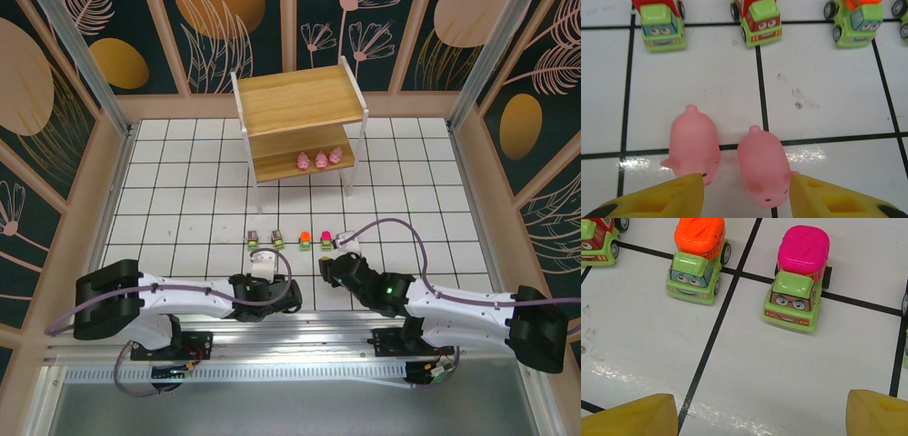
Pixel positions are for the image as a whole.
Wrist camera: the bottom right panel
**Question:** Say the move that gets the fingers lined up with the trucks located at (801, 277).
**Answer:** 0.022 meters right and 0.002 meters up.

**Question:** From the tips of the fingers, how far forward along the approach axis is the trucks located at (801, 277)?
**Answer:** The trucks located at (801, 277) is 0.085 meters ahead.

